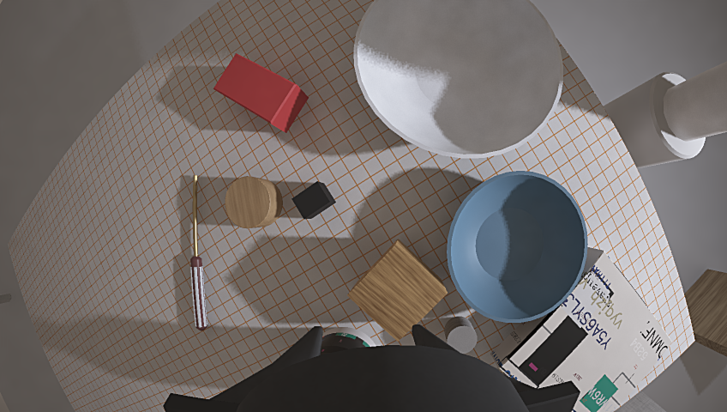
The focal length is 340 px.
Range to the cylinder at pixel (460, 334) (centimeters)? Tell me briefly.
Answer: The cylinder at pixel (460, 334) sits about 25.1 cm away.
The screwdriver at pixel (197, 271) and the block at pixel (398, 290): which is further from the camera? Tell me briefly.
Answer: the screwdriver
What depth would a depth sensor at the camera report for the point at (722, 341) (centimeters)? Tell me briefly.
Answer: Maybe 65.8 cm.
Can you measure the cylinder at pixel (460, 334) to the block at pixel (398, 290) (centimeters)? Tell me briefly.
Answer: roughly 7.0 cm
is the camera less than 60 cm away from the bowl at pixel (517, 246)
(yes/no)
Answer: yes
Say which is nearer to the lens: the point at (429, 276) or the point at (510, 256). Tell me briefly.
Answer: The point at (429, 276) is nearer.
